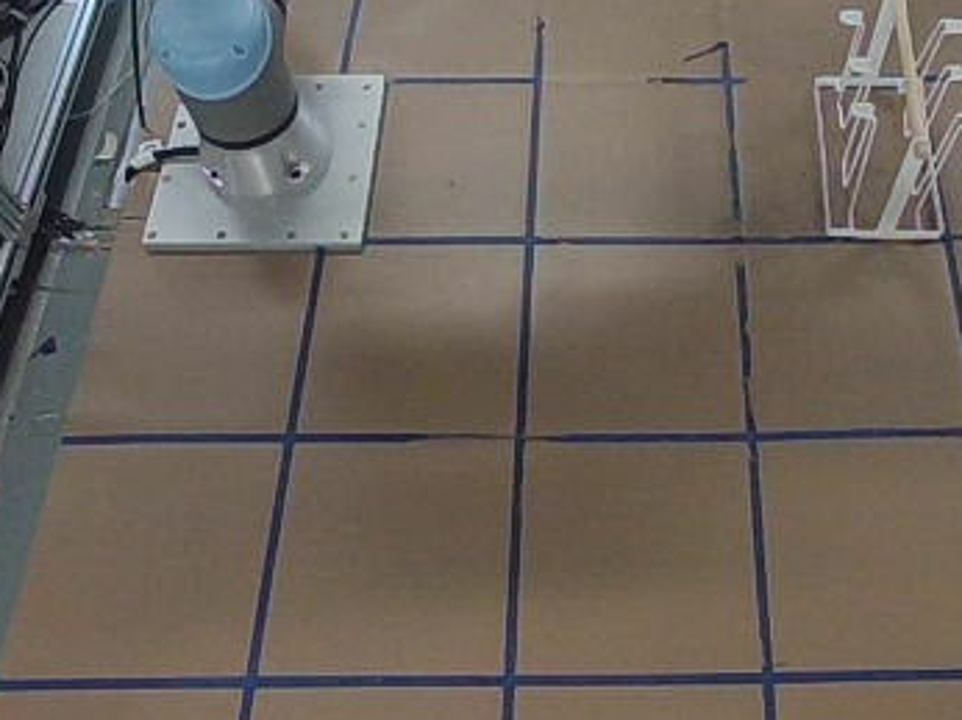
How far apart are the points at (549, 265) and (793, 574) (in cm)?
43.1
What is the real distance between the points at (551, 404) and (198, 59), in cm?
50.0
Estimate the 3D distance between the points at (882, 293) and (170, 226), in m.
0.82
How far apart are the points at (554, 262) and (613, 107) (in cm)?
23.4
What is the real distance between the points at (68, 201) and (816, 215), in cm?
172.8
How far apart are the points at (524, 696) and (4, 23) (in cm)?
203.2
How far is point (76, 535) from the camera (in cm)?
101.6
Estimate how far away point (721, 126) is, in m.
1.26
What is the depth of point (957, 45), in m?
1.32
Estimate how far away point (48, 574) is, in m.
1.00
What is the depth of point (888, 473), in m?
1.04
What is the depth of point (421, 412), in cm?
108.2
